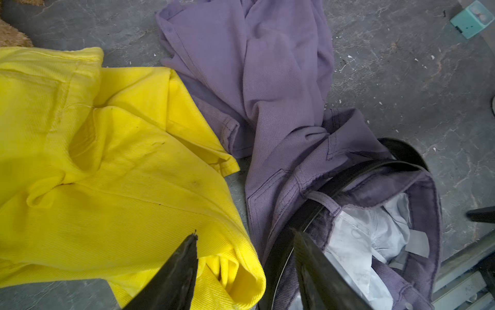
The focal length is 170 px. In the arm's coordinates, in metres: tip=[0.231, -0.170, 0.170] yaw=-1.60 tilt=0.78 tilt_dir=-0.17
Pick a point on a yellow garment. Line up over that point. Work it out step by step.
Yellow garment: pixel (116, 162)
Where the gripper would land: (236, 228)
Offset right in the image ≈ -0.132 m
Offset up in the image ≈ 0.062 m
Image right, in the arm's axes = (cos(yaw), sin(yaw)) = (cos(-1.60), sin(-1.60)) = (-0.029, -1.000)
Image up, in the arm's axes = (-sin(yaw), cos(yaw)) = (1.000, -0.029)
Move = offset right * image right + offset up * image up = -0.132 * (-0.029, -1.000) + 0.062 * (1.000, -0.029) = (0.066, 0.130) m
Goal = tip + move = (0.231, -0.170) + (0.066, 0.130) = (0.297, -0.040) m
Distance to move = sqrt(0.066^2 + 0.130^2) = 0.146 m
Already lined up (within 0.02 m)? 0.146 >= 0.02, so no
